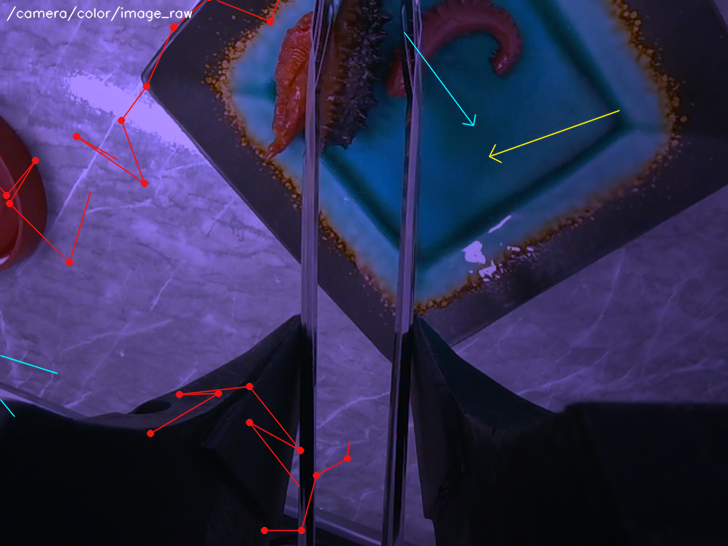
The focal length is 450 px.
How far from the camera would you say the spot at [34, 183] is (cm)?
26.0
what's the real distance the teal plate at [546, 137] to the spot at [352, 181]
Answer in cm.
9.7
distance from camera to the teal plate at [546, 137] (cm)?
21.0
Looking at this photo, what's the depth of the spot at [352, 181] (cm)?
23.1
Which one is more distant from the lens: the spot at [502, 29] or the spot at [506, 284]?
spot at [506, 284]
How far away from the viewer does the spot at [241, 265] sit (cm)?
27.2
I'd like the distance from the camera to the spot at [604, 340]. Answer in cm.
26.3
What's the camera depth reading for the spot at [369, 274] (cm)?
24.4
